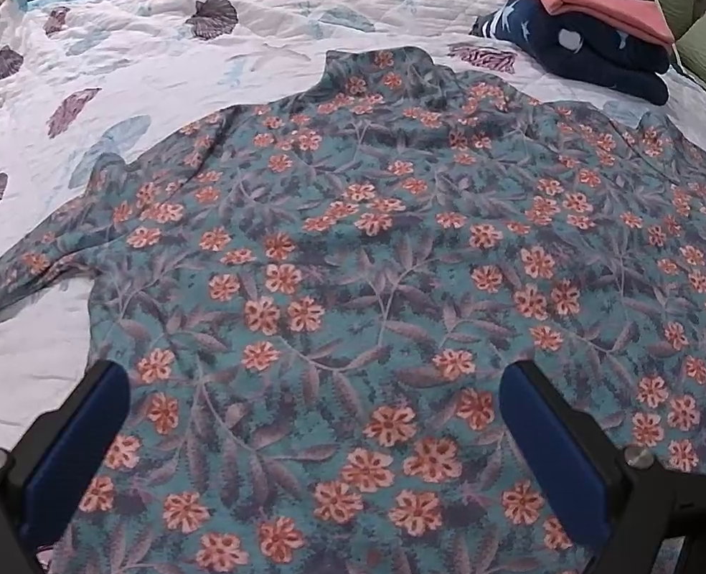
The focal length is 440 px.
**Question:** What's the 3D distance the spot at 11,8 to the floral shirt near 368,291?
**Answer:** 1210 mm.

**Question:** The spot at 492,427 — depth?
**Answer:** 178 mm.

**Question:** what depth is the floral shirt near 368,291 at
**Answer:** 228 mm.

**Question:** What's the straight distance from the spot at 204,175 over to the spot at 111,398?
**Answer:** 241 mm.

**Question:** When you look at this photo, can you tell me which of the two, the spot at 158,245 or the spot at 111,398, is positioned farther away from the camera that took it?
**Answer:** The spot at 158,245.

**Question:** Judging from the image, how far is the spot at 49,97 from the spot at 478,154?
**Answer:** 685 mm.

